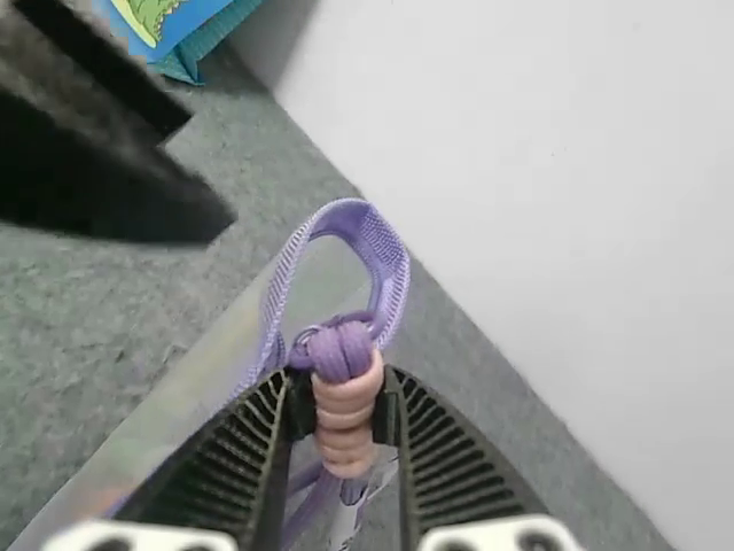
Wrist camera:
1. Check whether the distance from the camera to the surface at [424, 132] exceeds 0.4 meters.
yes
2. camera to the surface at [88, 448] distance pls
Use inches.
That's 10.7 inches.
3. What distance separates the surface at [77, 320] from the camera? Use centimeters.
30.7 centimeters.
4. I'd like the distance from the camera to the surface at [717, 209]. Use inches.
Close to 15.6 inches.
